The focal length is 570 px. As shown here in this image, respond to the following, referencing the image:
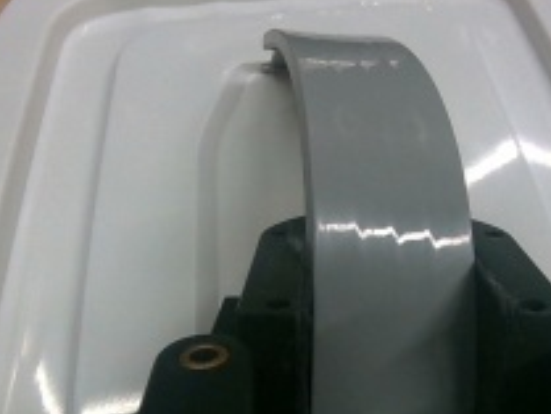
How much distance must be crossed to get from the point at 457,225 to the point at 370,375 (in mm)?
29

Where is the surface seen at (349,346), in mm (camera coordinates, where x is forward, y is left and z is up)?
(89, -12, -22)

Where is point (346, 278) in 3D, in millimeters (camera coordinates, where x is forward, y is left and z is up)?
(91, -12, -12)

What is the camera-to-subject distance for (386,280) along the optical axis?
9.1cm

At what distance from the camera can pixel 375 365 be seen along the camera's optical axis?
89 millimetres

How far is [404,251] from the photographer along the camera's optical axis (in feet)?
0.303

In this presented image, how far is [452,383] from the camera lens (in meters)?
0.088

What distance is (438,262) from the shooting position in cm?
9.2

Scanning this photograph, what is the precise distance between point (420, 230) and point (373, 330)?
0.019m

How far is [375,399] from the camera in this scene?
0.088m

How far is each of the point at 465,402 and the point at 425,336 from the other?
0.041 feet

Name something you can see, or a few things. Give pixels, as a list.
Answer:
- white lid (96, 196)

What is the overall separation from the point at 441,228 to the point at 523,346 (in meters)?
0.025

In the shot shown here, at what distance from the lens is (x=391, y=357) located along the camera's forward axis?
0.089 meters

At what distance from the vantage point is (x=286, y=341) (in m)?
0.084
